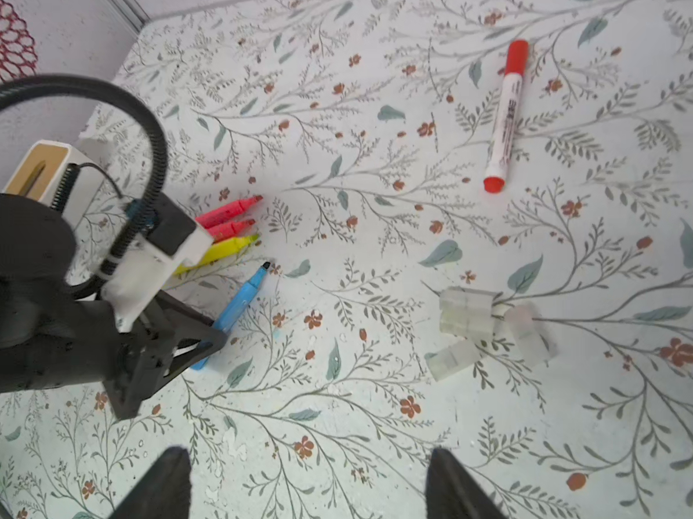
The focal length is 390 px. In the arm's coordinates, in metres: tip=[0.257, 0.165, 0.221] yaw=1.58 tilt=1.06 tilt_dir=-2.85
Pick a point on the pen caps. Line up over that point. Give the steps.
Pen caps: at (464, 311)
Going straight down, the gripper lands at: (445, 480)
Error right in the picture ≈ 0.035 m
Error up in the picture ≈ 0.099 m
Picture right, in the arm's axes = (cos(yaw), sin(yaw)) = (cos(1.58), sin(1.58)) = (-0.009, 1.000)
Picture up, in the arm's axes = (-sin(yaw), cos(yaw)) = (-1.000, -0.009)
Move = error right * picture right + error up * picture up = 0.035 * (-0.009, 1.000) + 0.099 * (-1.000, -0.009) = (-0.099, 0.034) m
Goal = tip + move = (0.257, 0.165) + (-0.099, 0.034) = (0.158, 0.199) m
Length of the move = sqrt((-0.099)^2 + 0.034^2) = 0.105 m
Lined up before moving (within 0.02 m)? 0.105 >= 0.02, so no
